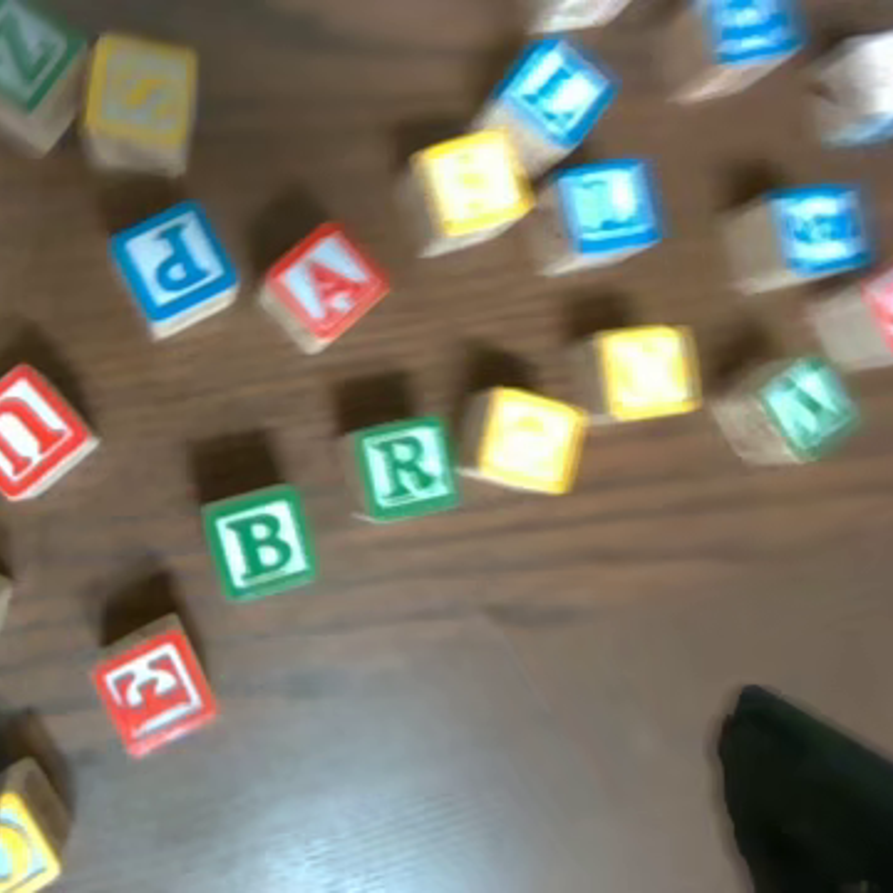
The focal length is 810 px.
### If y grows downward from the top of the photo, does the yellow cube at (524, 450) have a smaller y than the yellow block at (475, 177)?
No

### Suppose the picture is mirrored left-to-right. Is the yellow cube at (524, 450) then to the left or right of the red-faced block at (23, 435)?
Left

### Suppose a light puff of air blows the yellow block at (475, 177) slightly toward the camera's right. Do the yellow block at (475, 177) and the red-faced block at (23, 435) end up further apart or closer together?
Further apart

